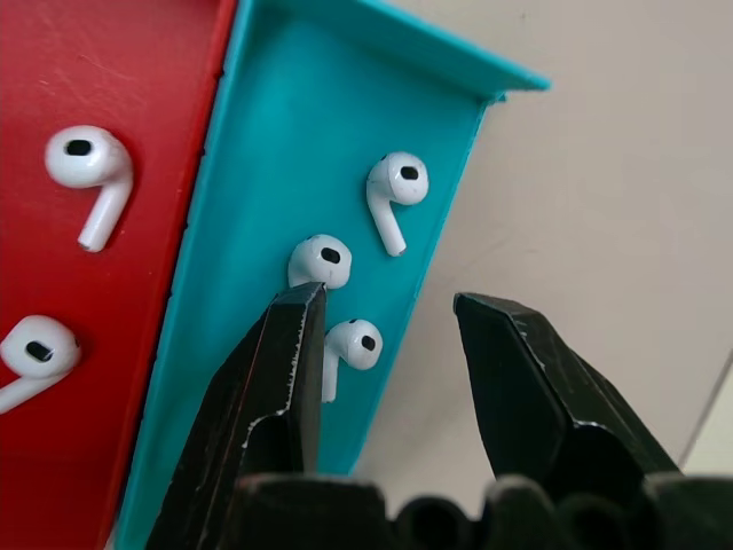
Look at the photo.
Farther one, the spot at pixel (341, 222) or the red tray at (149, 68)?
The spot at pixel (341, 222).
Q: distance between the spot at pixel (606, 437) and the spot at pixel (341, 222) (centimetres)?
9.2 centimetres.
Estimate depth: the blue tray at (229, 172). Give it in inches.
4.7 inches.
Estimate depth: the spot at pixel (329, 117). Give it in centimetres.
12.6 centimetres.
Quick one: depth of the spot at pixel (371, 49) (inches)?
4.8 inches.
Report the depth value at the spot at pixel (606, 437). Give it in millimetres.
62 millimetres.
